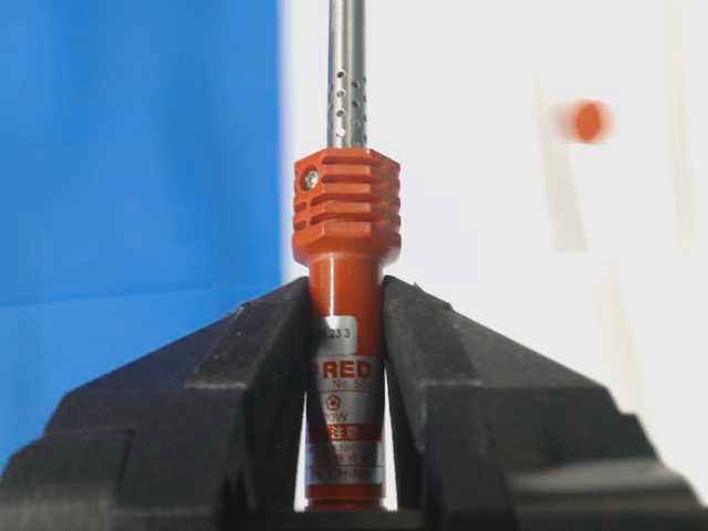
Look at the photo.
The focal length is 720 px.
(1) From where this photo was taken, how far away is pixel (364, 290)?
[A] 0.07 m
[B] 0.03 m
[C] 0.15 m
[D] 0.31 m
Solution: C
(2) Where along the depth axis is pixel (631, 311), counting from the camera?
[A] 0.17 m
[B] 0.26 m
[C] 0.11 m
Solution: B
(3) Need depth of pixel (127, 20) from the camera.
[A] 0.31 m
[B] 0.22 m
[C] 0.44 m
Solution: A
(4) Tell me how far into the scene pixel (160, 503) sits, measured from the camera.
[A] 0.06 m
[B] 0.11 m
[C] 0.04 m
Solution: A
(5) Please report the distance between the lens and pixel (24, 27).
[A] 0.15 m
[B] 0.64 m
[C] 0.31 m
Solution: C
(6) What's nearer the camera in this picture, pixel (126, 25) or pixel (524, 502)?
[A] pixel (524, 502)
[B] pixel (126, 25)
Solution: A
